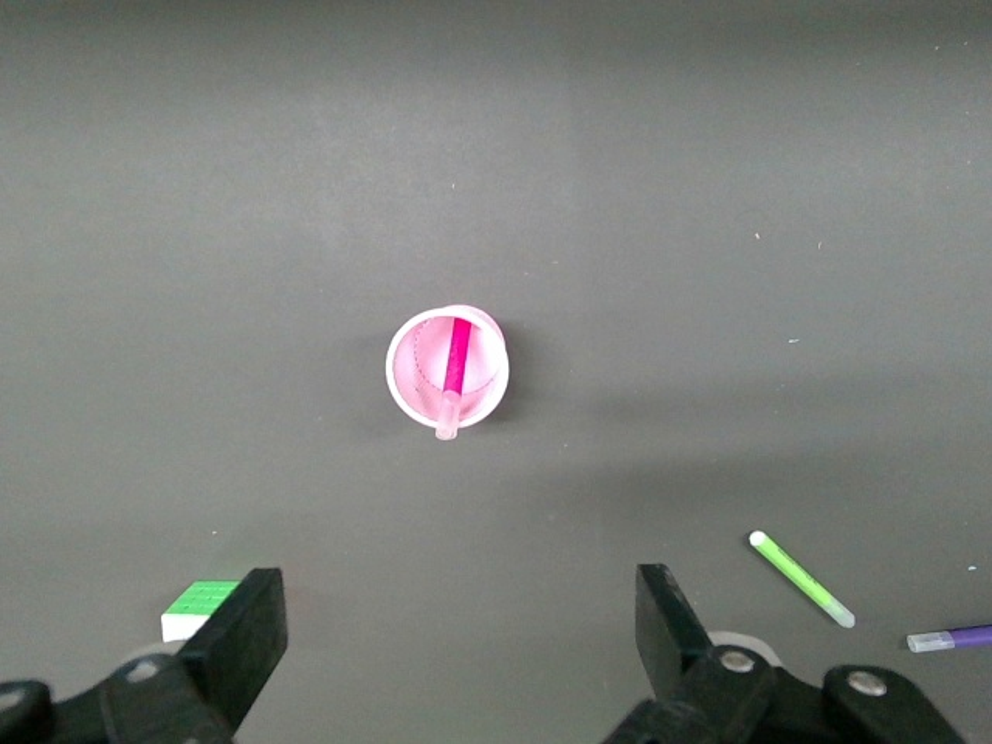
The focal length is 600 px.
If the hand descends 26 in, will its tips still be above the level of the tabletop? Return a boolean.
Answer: false
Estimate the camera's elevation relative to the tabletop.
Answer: 20.9 in
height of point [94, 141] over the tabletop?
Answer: 0.0 in
